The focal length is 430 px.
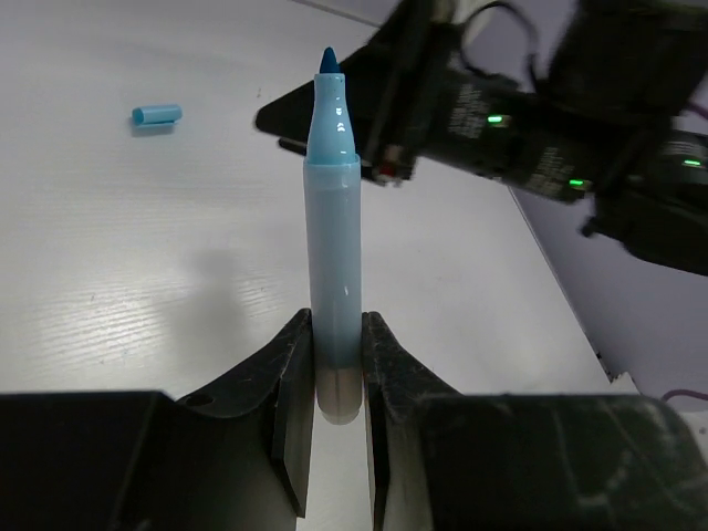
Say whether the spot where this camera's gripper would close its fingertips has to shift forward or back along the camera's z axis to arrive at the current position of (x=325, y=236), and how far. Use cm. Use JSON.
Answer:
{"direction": "back", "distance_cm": 3.9}

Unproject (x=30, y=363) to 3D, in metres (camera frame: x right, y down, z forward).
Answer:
(-0.211, 0.059, 0.276)

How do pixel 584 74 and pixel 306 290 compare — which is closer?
pixel 584 74

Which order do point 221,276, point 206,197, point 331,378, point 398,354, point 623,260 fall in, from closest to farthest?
point 398,354 → point 331,378 → point 221,276 → point 206,197 → point 623,260

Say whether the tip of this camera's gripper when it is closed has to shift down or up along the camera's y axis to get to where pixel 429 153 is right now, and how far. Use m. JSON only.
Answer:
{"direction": "up", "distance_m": 0.092}

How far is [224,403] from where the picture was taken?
7.3 cm

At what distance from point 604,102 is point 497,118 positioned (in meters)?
0.055

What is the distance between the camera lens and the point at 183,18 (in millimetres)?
490

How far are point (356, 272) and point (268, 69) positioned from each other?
19.75 inches

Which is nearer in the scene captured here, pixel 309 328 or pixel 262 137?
pixel 309 328

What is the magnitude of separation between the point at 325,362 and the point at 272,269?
0.302 meters

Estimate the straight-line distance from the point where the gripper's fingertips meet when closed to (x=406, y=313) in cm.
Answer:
34.8

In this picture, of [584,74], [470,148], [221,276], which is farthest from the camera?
[221,276]

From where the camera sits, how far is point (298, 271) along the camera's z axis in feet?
1.409

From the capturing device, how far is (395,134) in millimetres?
254

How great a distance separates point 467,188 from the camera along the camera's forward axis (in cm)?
69.2

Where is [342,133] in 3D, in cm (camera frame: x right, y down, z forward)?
(-0.4, -3.3, 10.4)

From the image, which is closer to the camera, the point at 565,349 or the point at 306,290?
the point at 306,290

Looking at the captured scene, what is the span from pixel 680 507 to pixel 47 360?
0.341 meters

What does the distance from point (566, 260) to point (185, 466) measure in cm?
84.0

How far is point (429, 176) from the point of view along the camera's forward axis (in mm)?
644

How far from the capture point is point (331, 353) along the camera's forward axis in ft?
0.394

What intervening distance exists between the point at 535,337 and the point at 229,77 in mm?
530

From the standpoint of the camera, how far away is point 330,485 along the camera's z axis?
1.153ft

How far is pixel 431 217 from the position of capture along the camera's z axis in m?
0.601

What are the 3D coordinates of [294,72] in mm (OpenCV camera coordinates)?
(-82, -261, 564)

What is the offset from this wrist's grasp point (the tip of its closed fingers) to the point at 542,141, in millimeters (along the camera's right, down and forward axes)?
(113, -92, 100)
